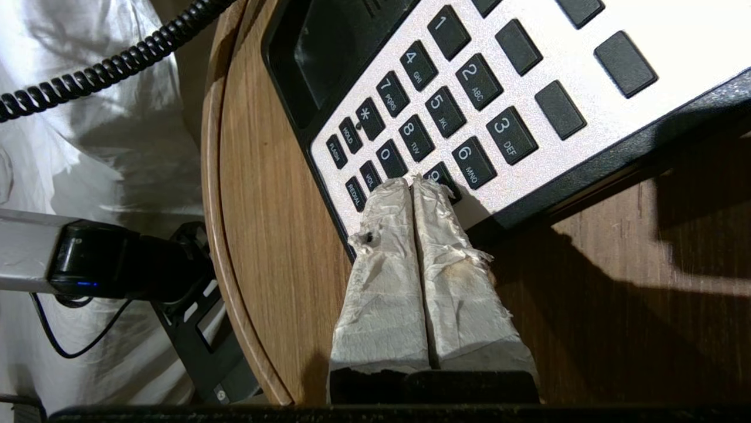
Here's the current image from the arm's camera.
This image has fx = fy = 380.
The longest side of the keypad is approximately 16 mm.
